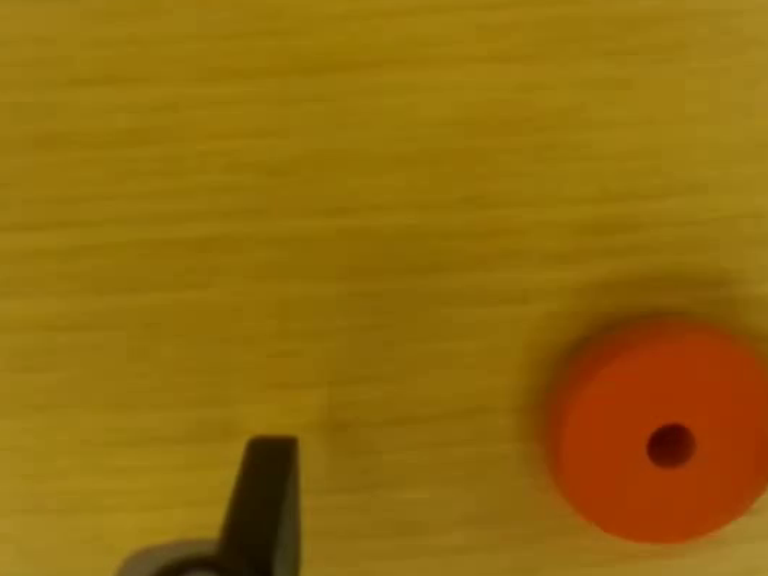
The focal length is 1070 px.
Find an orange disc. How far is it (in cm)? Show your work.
Location: (664, 437)
Edges: (666, 319), (666, 541)
Span in pixels = 541 − 319 = 222 px
True span ≈ 3.7 cm
Depth = focal length × true span ÷ span in pixels = 1070 × 3.7 ÷ 222 = 17.8 cm
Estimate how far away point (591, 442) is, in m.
0.17
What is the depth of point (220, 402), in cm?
17.0
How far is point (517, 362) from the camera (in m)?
0.17
